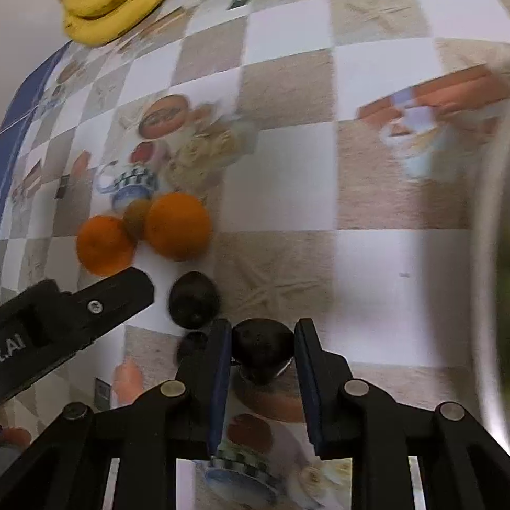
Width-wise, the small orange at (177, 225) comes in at 3.6 cm.
